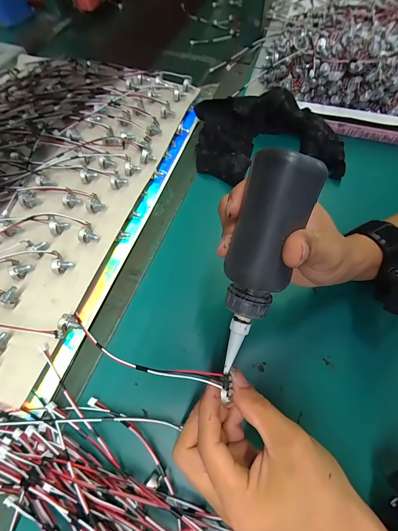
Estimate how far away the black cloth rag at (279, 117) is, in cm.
39.4
